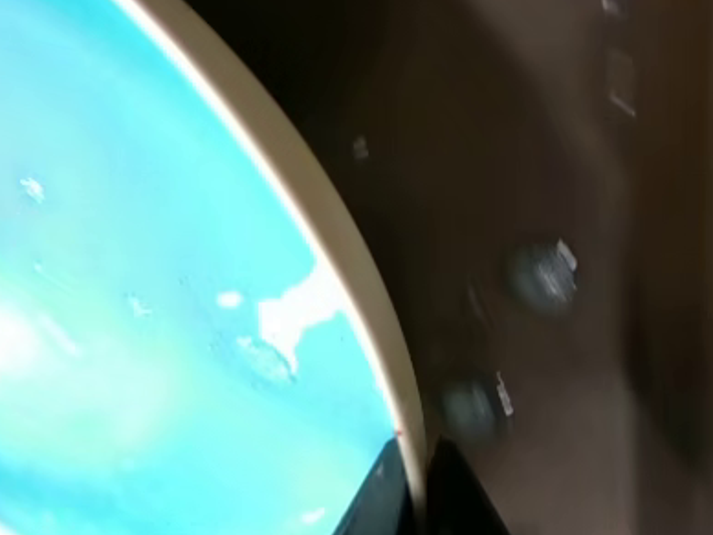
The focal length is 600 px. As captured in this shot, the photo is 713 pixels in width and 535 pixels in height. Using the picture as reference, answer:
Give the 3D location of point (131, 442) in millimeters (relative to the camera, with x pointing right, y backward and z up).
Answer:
(-51, -142, -40)

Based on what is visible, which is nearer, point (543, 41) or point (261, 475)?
point (543, 41)

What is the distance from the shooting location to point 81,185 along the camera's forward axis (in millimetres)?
116

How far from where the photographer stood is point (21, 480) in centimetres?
16.5

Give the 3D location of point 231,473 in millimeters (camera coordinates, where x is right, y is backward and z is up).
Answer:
(-26, -131, -44)

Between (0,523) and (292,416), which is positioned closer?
(292,416)

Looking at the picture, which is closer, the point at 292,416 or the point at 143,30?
the point at 143,30

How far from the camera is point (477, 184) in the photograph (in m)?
0.093

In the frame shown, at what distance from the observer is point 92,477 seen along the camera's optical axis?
0.503ft

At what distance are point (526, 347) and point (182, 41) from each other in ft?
0.247

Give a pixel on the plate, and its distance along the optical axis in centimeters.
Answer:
[59, 288], 13.1 centimeters

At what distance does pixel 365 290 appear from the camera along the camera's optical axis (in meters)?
0.096

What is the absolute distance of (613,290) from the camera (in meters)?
0.093

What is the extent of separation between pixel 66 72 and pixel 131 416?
74mm

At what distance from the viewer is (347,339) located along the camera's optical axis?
0.105 metres

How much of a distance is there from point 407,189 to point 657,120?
1.55 inches

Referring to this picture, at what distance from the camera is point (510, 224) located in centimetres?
9.4

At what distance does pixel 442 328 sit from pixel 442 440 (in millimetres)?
24
